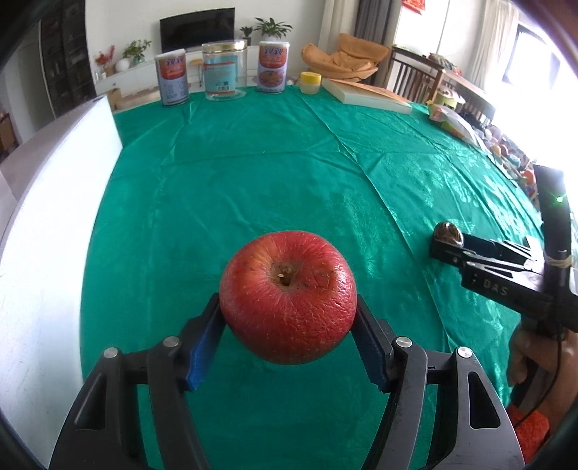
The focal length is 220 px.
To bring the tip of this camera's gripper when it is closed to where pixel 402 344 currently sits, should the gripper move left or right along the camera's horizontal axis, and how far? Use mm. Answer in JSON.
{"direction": "right", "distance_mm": 44}

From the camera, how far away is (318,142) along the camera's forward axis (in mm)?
288

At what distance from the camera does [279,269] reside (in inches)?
3.62

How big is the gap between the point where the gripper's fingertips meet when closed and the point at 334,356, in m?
0.057

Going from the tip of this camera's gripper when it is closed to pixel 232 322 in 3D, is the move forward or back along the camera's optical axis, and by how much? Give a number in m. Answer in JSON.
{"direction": "back", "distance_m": 0.043}

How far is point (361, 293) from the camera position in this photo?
0.166 metres

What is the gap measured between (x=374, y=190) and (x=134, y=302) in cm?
26.4

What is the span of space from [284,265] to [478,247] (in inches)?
8.98

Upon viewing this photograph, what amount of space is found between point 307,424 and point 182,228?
18.4 centimetres

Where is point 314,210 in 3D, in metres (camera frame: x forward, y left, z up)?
(0.211, -0.027, 0.027)

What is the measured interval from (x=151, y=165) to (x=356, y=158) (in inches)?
10.57

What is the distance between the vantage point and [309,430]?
104 millimetres

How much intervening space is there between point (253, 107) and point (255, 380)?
401mm

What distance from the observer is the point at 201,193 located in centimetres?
21.1

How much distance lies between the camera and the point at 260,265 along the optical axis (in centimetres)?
9.1

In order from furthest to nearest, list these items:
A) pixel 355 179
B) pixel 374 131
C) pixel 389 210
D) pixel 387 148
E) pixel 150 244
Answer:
pixel 374 131 → pixel 387 148 → pixel 355 179 → pixel 389 210 → pixel 150 244

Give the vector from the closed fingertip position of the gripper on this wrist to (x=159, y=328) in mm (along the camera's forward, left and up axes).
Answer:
(3, 91, -29)

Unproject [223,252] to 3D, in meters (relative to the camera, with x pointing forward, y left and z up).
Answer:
(0.175, 0.051, -0.011)

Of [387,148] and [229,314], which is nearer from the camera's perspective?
[229,314]

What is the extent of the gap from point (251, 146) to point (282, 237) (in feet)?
0.685

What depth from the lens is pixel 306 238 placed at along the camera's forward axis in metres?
0.100

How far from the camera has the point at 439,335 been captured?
0.145 m

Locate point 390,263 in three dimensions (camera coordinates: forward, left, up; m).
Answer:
(0.184, -0.094, -0.021)

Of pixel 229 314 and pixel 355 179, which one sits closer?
pixel 229 314

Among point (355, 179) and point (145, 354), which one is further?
point (355, 179)

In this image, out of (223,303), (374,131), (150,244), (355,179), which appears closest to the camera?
(223,303)

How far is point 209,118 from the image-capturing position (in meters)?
0.314
